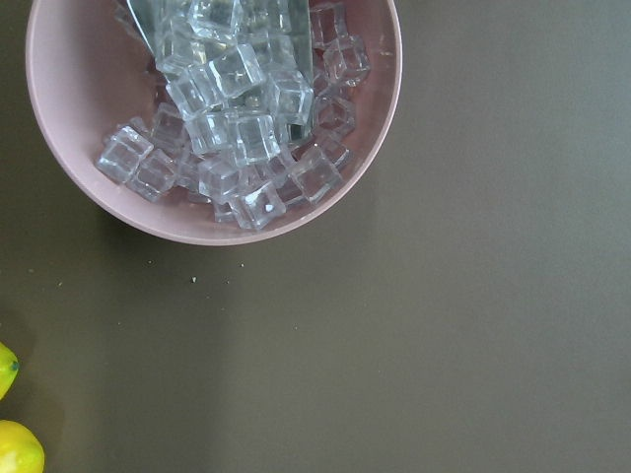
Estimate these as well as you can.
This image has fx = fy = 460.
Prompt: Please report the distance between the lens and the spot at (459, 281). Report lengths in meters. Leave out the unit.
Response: 0.352

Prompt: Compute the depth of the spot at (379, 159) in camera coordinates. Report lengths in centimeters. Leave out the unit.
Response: 34.9

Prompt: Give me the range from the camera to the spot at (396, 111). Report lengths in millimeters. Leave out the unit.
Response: 348

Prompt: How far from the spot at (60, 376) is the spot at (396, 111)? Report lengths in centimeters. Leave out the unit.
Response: 32.6

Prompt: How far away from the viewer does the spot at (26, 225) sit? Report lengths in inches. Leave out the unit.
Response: 13.5

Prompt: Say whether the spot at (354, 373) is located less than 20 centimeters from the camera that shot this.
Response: no

